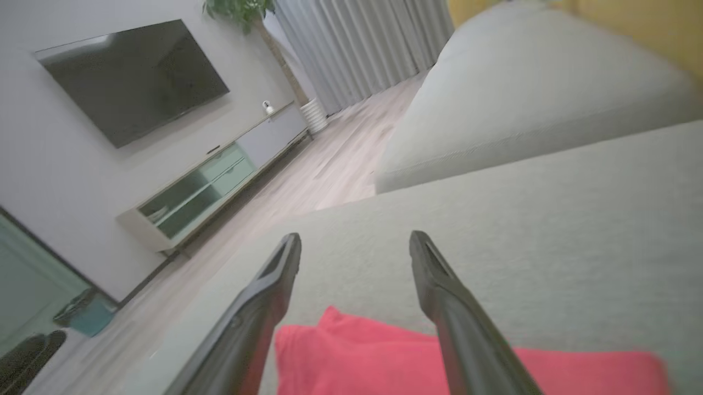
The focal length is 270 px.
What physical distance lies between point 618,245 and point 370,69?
394.5 cm

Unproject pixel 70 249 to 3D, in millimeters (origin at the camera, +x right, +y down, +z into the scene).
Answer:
(-1961, 208, 1801)

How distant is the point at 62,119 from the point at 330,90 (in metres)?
2.97

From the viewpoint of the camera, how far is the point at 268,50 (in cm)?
325.0

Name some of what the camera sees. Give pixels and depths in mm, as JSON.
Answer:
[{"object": "garment", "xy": [379, 361], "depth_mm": 160}]

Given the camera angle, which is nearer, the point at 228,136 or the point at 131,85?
the point at 131,85

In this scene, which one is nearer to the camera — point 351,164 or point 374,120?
point 351,164

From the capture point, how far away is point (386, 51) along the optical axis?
3.37 metres

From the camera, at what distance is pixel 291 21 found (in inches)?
137.37

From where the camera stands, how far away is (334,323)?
215 mm

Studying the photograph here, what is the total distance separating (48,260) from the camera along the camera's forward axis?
5.701 feet

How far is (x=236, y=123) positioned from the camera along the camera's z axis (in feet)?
9.32

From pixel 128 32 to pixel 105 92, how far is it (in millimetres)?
579

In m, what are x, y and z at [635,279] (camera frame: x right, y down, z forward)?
(0.170, 0.036, 0.155)

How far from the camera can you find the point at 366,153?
6.084 ft

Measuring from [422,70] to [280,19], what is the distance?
1.98m

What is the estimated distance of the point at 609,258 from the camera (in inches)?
6.77
